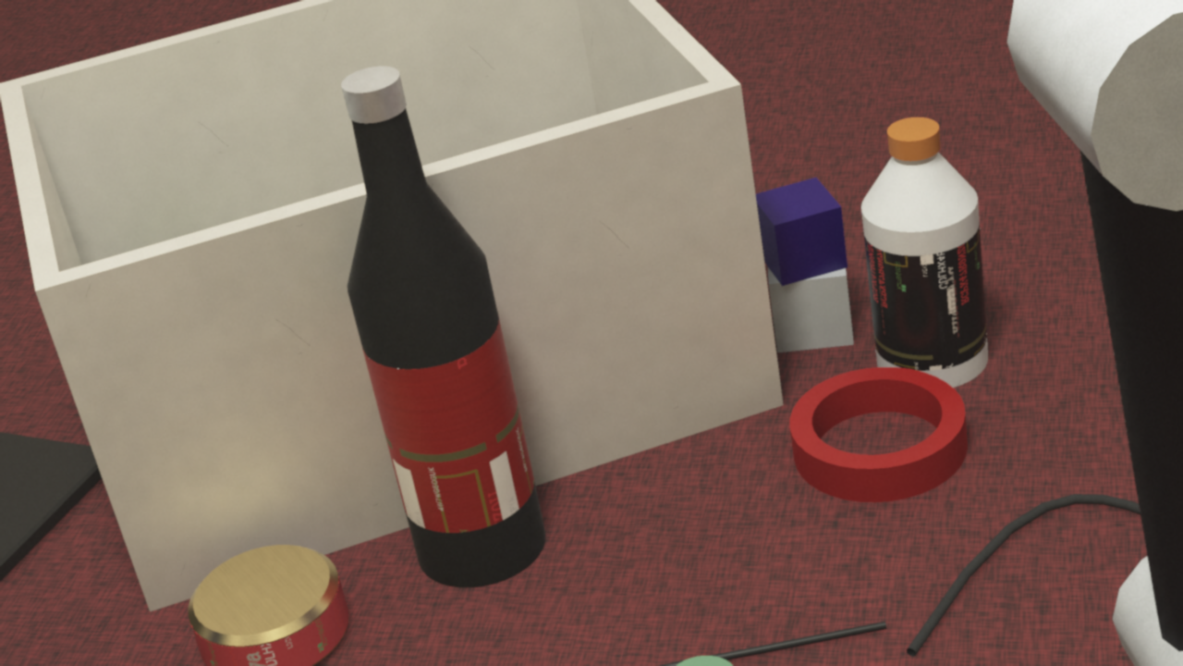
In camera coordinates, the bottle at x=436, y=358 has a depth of 1.06 metres.
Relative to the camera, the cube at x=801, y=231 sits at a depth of 1.25 metres.
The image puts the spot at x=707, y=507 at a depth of 1.17 metres.
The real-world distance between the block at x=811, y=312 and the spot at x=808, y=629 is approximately 0.27 metres.
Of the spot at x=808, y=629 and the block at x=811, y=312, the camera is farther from the block at x=811, y=312.
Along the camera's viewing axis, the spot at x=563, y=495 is 1.21 metres out.
